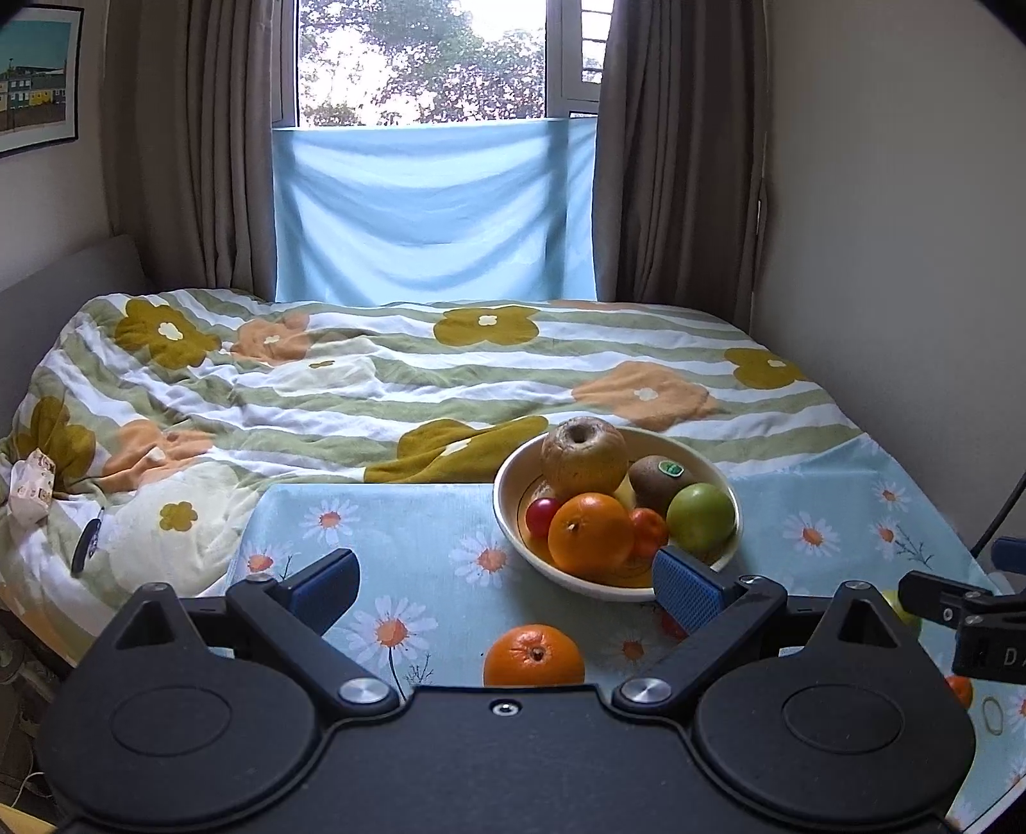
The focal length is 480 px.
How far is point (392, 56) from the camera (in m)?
1.180
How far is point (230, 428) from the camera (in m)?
0.868
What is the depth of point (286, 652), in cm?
7.0
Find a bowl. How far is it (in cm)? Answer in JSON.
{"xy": [518, 482], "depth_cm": 40.6}
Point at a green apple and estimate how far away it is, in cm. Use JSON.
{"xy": [699, 516], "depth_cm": 32.3}
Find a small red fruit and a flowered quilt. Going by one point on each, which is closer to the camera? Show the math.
Small red fruit: pixel (539, 514), depth ≈ 35.9 cm
Flowered quilt: pixel (168, 407), depth ≈ 87.5 cm
Comparison: 35.9 < 87.5
Closer: small red fruit
